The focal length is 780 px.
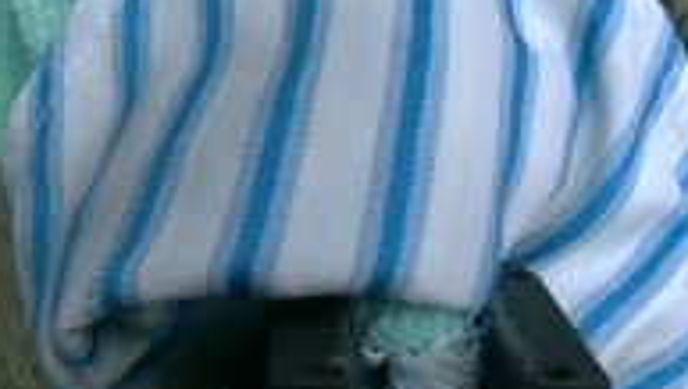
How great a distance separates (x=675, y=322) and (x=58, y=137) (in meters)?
0.08

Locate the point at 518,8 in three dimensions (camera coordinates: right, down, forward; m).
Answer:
(0.021, -0.023, 0.098)

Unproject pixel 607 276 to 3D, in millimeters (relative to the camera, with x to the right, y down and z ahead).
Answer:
(34, 11, 99)

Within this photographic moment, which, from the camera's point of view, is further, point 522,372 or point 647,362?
point 647,362

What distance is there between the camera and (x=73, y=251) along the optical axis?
9.2cm

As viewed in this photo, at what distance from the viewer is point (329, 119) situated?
0.09m

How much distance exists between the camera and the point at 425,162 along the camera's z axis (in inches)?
3.52

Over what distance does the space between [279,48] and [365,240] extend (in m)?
0.03

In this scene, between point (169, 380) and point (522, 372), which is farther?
point (169, 380)

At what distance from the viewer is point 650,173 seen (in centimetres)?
10.0

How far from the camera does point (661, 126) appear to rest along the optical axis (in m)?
0.10

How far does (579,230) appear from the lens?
0.324 ft

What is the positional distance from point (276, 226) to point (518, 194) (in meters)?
0.03

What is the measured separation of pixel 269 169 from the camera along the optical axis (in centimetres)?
9.0

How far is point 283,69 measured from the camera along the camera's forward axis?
0.304ft

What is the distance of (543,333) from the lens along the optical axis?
84mm

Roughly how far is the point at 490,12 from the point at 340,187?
28 millimetres

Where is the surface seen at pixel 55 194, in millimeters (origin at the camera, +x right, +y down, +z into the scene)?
(-36, 0, 96)

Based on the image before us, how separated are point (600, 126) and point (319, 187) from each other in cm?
3.7
